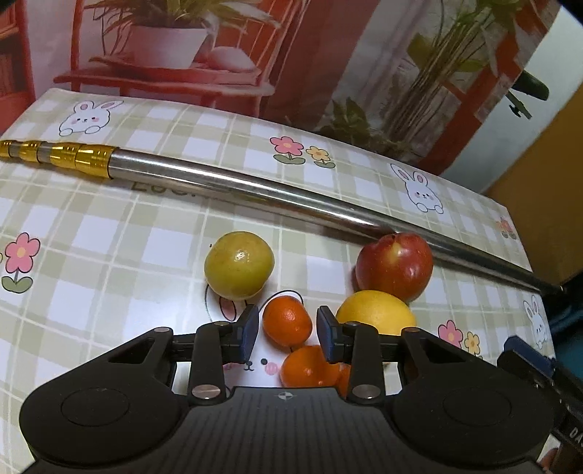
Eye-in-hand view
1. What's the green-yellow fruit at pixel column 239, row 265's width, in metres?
0.040
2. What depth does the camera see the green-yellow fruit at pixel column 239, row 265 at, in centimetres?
15.9
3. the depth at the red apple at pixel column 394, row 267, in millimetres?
186
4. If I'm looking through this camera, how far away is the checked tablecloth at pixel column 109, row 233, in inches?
7.0
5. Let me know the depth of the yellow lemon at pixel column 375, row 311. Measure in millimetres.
160
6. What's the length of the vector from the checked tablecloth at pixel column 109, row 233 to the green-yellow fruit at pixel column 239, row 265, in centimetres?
11.2
